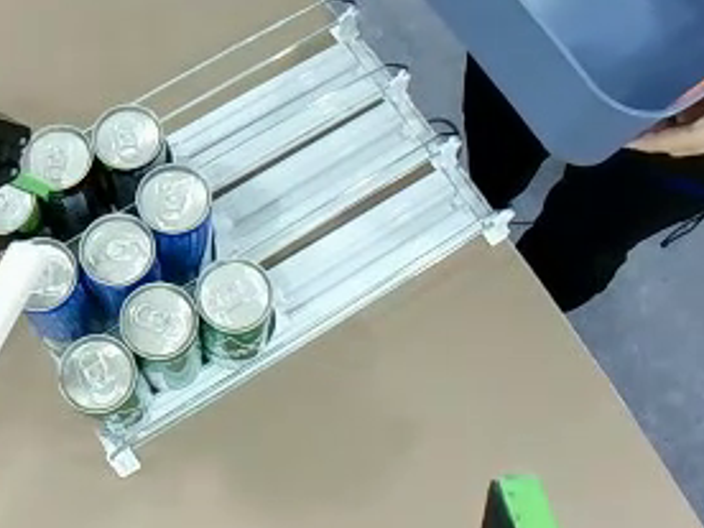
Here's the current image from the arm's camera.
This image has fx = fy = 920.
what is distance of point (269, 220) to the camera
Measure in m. about 0.756 m
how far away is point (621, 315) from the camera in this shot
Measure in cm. about 175.2 cm
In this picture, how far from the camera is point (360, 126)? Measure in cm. about 79.2 cm
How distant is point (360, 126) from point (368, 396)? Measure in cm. about 23.4 cm
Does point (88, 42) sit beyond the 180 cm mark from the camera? no
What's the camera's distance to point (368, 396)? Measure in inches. about 28.6 in
